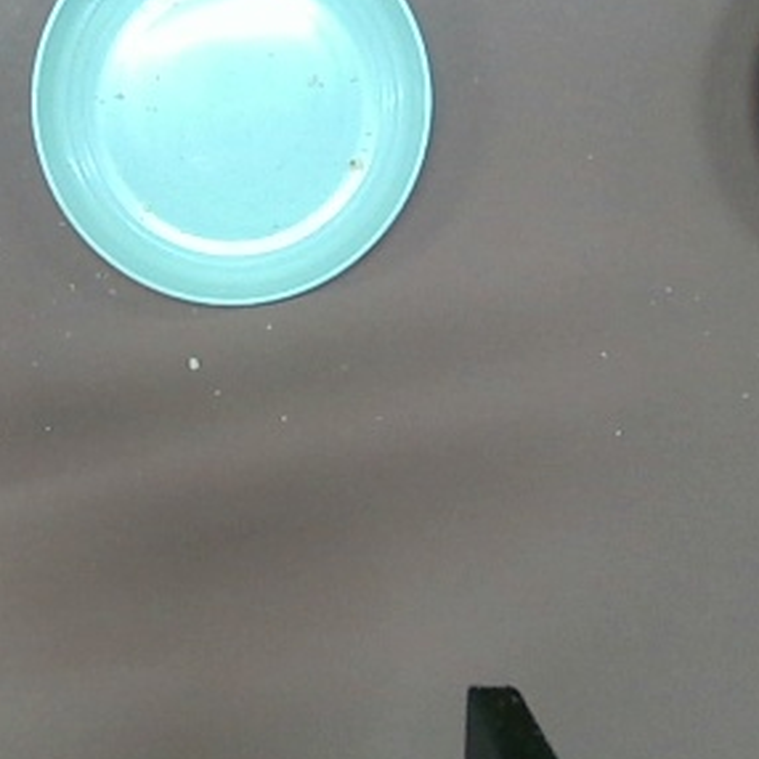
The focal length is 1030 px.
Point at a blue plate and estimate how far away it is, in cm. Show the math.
Location: (232, 67)
Edges: (33, 102), (431, 102)
Apparent size = 431 − 33 = 398 px
True size ≈ 19.9 cm
Depth = focal length × true size ÷ apparent size = 1030 × 19.9 ÷ 398 = 51.5 cm
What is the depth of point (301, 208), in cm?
53.7
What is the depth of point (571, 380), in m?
0.56
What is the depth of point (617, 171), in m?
0.54
